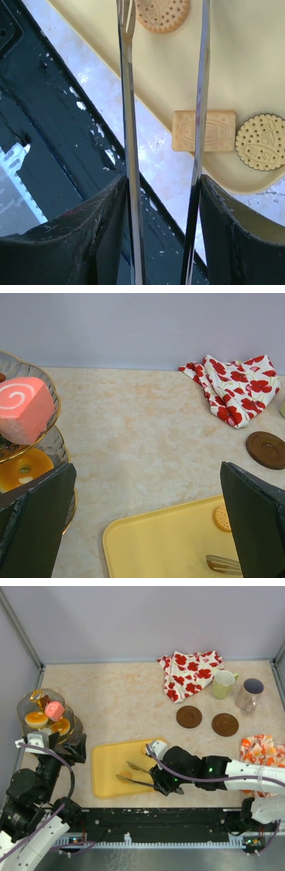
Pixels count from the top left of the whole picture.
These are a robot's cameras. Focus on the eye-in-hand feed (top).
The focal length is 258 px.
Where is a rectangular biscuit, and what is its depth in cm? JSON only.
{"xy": [220, 131], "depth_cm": 22.3}
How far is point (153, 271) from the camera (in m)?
0.268
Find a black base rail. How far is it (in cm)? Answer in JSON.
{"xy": [7, 77], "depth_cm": 27.5}
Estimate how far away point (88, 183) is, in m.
0.272
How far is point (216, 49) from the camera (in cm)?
22.6
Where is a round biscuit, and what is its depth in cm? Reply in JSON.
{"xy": [162, 13], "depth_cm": 23.2}
